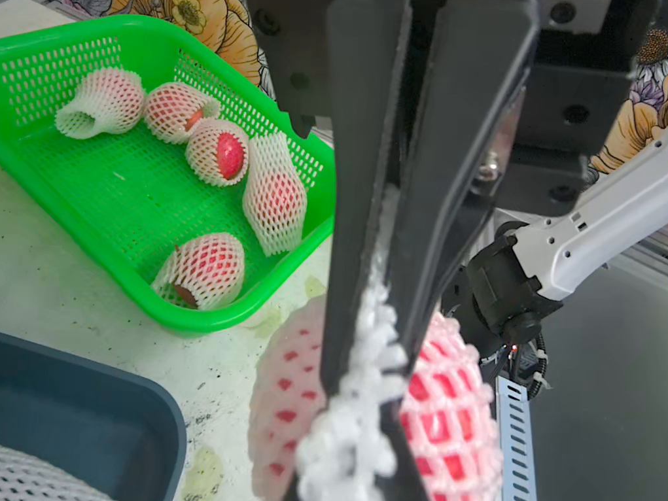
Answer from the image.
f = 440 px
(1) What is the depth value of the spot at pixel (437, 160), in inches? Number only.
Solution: 3.4
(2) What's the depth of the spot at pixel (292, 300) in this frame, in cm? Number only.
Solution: 50.6
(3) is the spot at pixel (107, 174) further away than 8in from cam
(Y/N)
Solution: Y.
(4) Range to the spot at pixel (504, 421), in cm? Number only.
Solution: 50.4
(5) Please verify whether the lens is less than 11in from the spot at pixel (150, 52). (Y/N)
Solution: N.
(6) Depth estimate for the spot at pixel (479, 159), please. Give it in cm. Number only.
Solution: 8.8
